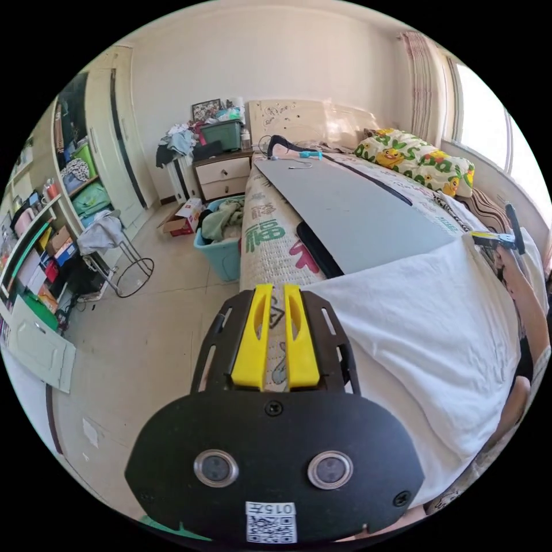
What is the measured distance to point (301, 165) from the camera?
872 mm

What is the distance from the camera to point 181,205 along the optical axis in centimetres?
146.1

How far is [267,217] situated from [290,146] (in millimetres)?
1407

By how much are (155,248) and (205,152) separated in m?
1.122

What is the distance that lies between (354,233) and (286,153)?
139.9cm

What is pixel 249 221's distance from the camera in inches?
18.08

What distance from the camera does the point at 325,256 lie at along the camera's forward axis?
0.985 ft

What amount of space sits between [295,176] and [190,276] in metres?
0.900

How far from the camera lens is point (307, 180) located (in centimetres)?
62.1

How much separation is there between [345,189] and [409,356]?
608mm

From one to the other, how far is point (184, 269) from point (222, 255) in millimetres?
500

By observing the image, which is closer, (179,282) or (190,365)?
(190,365)

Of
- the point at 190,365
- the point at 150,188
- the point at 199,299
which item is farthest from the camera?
the point at 150,188

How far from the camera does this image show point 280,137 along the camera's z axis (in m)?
1.150

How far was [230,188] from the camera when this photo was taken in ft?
5.005

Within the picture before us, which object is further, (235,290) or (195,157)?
(195,157)

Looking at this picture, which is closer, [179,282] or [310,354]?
[310,354]

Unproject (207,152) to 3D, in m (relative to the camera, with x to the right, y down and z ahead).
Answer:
(-0.740, -1.353, 1.271)

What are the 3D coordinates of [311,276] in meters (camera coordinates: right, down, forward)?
(0.058, -0.007, 0.276)

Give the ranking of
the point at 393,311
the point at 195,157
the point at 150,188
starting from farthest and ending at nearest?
1. the point at 150,188
2. the point at 195,157
3. the point at 393,311

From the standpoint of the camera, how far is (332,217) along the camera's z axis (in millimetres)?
387

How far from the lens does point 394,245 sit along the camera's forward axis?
0.308 metres

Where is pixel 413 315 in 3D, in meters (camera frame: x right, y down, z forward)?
(0.215, 0.055, 0.197)
